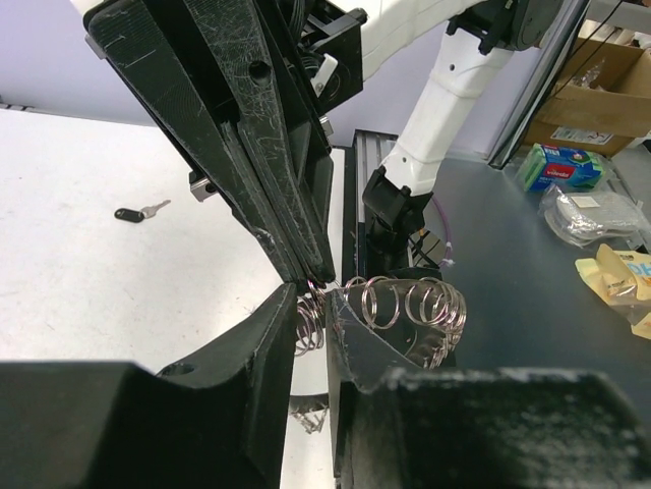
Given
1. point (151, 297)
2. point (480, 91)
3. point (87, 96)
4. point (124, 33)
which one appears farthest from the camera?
point (87, 96)

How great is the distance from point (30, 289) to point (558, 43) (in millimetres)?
887

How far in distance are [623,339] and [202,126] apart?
2.297ft

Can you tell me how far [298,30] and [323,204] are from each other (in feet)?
0.466

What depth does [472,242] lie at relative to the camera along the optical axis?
69.3cm

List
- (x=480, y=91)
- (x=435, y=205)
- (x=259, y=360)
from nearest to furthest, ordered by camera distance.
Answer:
(x=259, y=360)
(x=480, y=91)
(x=435, y=205)

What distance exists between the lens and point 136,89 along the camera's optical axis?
141mm

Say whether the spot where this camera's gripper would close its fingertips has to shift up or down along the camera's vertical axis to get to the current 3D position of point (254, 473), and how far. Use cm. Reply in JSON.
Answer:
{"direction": "down", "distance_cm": 2.5}

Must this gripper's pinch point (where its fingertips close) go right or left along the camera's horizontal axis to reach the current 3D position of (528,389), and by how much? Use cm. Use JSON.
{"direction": "right", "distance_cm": 2.2}

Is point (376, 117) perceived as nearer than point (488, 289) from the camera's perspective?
No

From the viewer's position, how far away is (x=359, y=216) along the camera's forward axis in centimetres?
69.9

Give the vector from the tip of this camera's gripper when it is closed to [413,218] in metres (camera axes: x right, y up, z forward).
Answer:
(0.132, 0.060, 0.417)

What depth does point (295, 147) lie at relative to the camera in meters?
0.174

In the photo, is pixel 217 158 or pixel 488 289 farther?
pixel 488 289

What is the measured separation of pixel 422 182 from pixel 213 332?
0.341m

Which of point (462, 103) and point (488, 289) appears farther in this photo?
point (488, 289)

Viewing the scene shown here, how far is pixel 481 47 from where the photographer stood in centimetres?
40.1

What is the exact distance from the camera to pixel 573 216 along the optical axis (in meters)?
0.682

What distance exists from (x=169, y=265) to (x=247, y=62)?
0.503 metres

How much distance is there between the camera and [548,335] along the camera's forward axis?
0.591m

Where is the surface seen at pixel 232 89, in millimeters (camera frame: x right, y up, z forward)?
(-32, 56, 140)

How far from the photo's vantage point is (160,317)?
0.537 metres

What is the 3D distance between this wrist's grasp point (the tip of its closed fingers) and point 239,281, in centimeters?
45.4

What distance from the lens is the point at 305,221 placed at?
14.7 centimetres

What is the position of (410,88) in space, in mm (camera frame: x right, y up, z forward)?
(168, 309, 767)

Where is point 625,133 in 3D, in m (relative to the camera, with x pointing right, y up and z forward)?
(0.647, 0.247, 0.847)

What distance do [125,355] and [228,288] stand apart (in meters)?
0.156
